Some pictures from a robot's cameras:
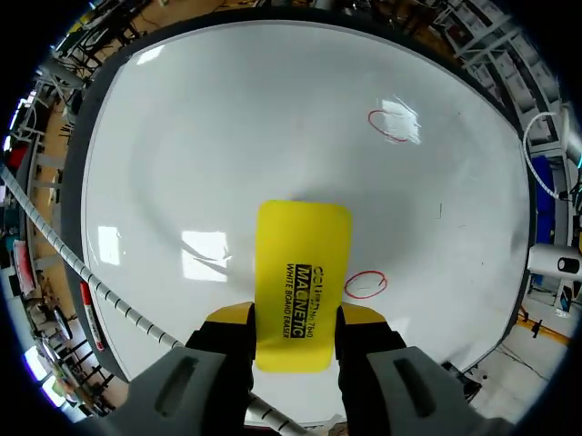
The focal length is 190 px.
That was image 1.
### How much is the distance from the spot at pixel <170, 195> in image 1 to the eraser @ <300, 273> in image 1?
13.8 cm

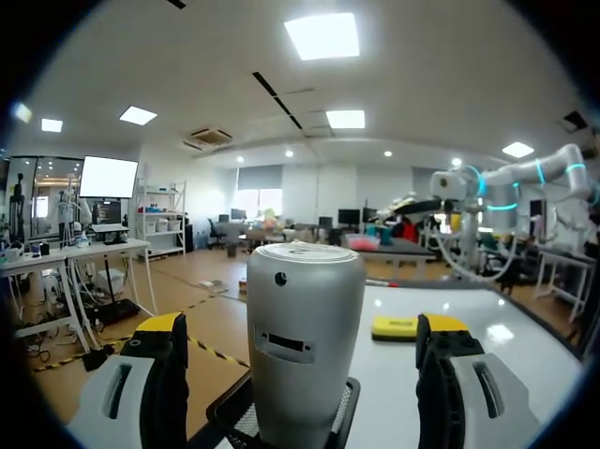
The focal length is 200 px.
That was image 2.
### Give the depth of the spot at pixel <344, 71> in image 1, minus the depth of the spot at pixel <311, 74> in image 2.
-162.3 cm

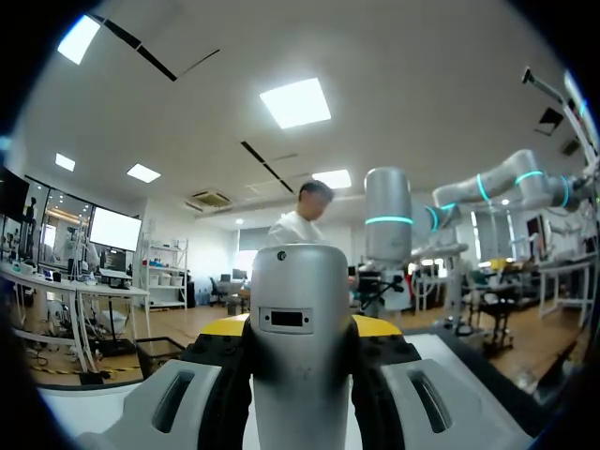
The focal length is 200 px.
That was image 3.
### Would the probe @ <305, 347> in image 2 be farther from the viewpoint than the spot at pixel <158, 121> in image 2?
no

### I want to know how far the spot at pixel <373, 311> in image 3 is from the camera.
34.0 cm

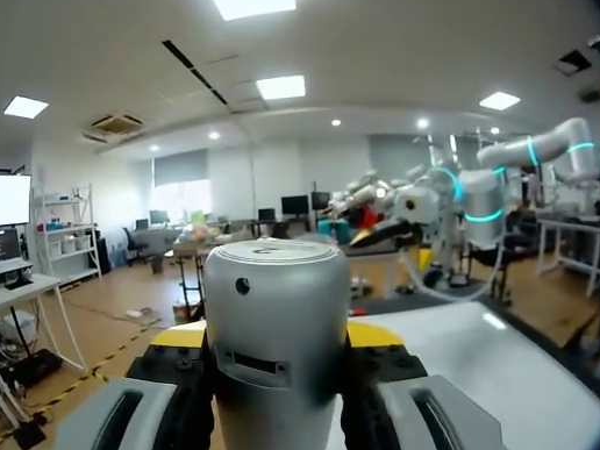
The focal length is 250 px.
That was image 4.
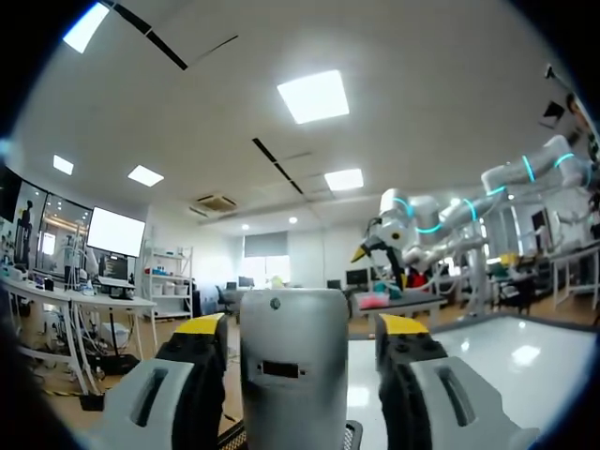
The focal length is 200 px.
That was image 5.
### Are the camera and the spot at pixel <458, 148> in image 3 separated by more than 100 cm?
yes

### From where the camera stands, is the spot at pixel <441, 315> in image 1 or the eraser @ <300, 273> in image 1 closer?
the eraser @ <300, 273> in image 1

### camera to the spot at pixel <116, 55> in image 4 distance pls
139.4 cm

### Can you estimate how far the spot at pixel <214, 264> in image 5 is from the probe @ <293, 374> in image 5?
597.2 cm

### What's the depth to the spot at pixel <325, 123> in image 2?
315.1 cm

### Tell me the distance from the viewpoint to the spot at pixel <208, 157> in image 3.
257.9 cm

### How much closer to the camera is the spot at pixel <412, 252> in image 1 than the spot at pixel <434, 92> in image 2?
147.0 cm

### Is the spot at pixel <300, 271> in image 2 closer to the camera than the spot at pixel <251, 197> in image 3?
yes

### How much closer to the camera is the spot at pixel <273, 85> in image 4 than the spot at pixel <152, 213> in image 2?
45.3 cm

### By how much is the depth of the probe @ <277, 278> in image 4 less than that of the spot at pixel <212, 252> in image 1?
8.1 cm

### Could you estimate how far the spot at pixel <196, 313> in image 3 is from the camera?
380.2 cm

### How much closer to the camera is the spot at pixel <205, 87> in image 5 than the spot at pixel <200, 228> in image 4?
67.5 cm

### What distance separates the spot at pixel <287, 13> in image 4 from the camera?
146.9 cm

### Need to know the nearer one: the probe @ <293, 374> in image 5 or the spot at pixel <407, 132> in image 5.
the probe @ <293, 374> in image 5

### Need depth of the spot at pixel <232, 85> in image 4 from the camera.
270.1 cm

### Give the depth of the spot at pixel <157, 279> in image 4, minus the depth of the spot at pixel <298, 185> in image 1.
333.7 cm

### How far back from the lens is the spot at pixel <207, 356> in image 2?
108.8 cm

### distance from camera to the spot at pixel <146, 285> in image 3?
311.6 cm

